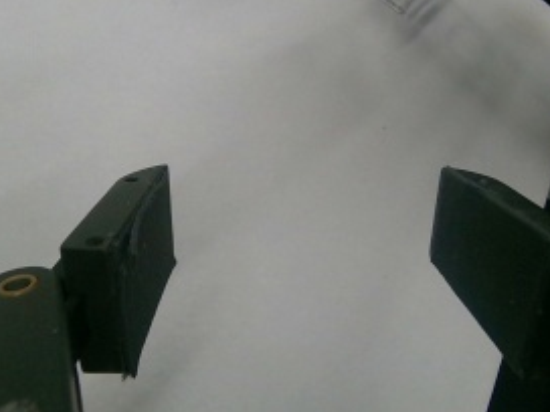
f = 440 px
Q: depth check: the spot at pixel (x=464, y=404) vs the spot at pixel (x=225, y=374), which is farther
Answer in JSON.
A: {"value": "spot at pixel (x=464, y=404)"}
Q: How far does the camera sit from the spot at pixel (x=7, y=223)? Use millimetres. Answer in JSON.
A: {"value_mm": 151}
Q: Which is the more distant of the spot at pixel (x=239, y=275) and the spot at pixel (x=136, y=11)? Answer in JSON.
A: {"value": "spot at pixel (x=136, y=11)"}
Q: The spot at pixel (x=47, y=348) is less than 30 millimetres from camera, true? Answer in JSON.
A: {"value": false}
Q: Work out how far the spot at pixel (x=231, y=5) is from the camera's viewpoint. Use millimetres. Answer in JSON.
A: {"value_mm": 260}
